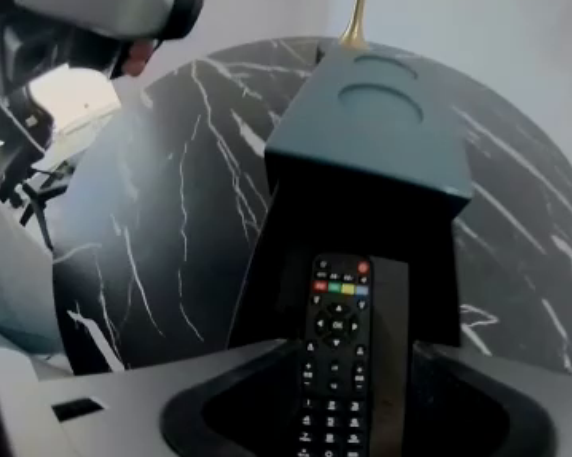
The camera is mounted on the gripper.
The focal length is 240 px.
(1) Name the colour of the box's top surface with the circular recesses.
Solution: Dark teal or blue-grey
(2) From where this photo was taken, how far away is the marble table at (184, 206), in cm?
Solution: 23.1 cm
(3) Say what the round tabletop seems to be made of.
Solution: Marble or a marble-look material
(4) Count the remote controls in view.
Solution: One
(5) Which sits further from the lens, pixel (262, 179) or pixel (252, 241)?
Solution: pixel (262, 179)
